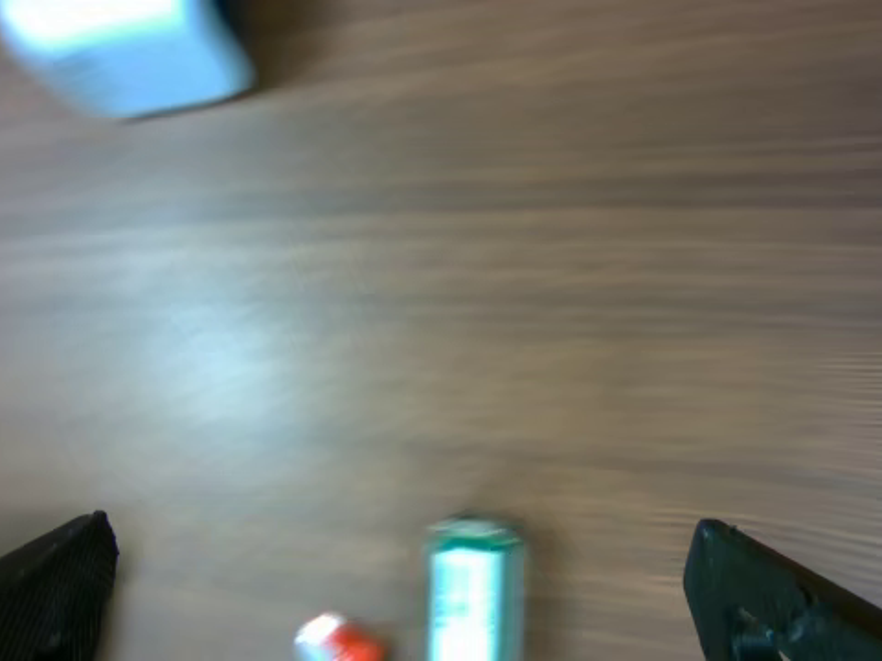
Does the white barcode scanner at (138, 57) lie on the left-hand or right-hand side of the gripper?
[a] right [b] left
[b]
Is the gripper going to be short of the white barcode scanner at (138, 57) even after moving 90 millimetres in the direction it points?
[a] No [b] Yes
[b]
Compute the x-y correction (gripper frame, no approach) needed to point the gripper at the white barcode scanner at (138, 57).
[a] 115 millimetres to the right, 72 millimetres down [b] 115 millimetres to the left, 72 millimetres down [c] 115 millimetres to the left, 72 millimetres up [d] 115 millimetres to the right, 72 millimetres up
[c]
